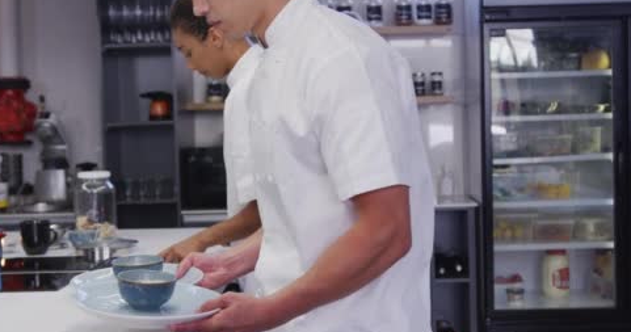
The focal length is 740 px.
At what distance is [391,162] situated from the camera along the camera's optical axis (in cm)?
122

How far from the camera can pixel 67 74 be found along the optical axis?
490 centimetres

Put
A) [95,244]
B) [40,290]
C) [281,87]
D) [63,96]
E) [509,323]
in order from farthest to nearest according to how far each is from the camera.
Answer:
[63,96] > [509,323] > [95,244] > [40,290] > [281,87]

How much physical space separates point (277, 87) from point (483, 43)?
2.96 metres

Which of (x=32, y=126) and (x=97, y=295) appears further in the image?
(x=32, y=126)

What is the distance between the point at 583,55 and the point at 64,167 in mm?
3155

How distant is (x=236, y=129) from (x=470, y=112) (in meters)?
2.56

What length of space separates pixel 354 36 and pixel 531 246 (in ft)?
10.7

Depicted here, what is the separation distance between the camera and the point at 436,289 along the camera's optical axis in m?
4.65

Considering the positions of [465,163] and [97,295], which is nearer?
[97,295]

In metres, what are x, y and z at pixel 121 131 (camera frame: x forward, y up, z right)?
(4.71, 0.22, -1.23)

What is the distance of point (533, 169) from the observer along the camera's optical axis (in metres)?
4.48

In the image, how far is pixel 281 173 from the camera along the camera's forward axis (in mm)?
1340

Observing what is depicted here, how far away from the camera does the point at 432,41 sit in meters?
4.69

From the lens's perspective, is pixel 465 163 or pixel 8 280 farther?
pixel 465 163

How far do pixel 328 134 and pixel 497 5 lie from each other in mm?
3076

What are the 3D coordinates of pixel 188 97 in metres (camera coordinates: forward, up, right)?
(4.75, 0.43, -0.81)

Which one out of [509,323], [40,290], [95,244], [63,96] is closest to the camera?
[40,290]

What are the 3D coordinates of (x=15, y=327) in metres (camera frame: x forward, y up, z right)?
(1.46, -0.32, -0.59)

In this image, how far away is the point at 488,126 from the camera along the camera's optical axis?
13.5ft

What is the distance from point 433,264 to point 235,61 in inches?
89.8

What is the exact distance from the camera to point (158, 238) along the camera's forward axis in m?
2.79

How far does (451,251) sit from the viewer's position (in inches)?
181
